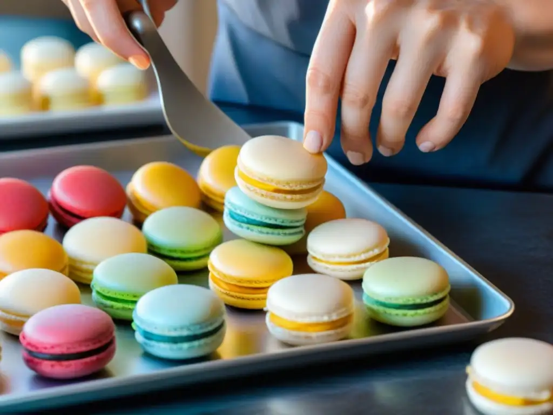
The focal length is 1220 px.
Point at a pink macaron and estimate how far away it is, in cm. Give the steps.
Location: (68, 341)
Endpoints: (24, 346), (114, 334)
Span in the image = √((114 - 24)² + (346 - 334)²) = 91 px
Physical span ≈ 4.3 cm
Distance from the camera = focal length · physical span / span in the image = 1220 · 4.3 / 91 = 57.6 cm
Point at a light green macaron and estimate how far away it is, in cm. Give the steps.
Location: (128, 282)
Endpoints: (93, 298), (167, 264)
Span in the image = √((167 - 93)² + (298 - 264)²) = 81 px
Physical span ≈ 4.3 cm
Distance from the camera = focal length · physical span / span in the image = 1220 · 4.3 / 81 = 64.8 cm
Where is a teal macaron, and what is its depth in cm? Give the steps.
Location: (180, 322)
Endpoints: (132, 325), (224, 320)
Span in the image = √((224 - 132)² + (325 - 320)²) = 92 px
Physical span ≈ 4.5 cm
Distance from the camera = focal length · physical span / span in the image = 1220 · 4.5 / 92 = 59.7 cm
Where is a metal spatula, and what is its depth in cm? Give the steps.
Location: (183, 95)
Endpoints: (129, 13), (216, 147)
Span in the image = √((216 - 129)² + (147 - 13)²) = 160 px
Physical span ≈ 10.5 cm
Distance from the camera = focal length · physical span / span in the image = 1220 · 10.5 / 160 = 80.1 cm
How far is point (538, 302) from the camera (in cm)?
65.8
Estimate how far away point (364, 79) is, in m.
0.649
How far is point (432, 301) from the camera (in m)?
0.622
